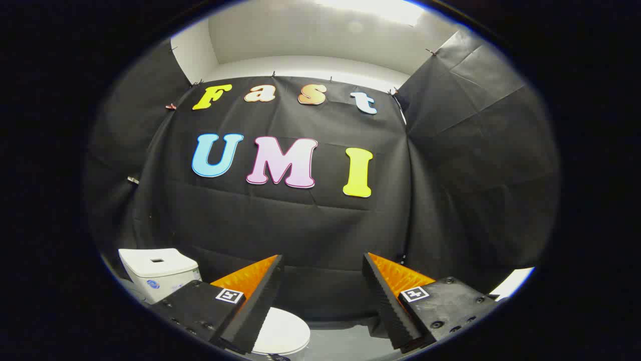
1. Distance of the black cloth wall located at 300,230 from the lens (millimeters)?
approximately 707 mm
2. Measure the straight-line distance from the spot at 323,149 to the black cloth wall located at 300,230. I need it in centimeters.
approximately 48 cm
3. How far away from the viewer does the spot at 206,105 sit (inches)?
approximately 32 in
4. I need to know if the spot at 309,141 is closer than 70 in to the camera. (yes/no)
yes
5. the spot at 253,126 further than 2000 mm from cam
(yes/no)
no
